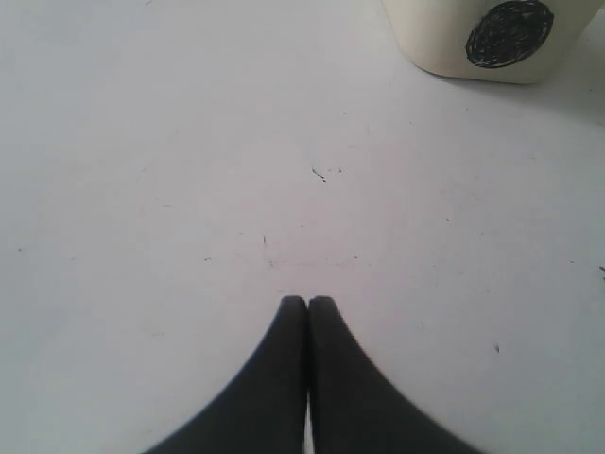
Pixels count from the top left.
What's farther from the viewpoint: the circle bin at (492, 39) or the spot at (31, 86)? The circle bin at (492, 39).
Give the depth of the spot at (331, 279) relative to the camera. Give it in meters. 0.256 m from the camera.
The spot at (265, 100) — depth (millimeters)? I'd say 359 mm.
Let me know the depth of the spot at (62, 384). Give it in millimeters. Maybe 196 mm.
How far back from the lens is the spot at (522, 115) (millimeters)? I'd estimate 406 mm.
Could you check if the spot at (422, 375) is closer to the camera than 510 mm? Yes.
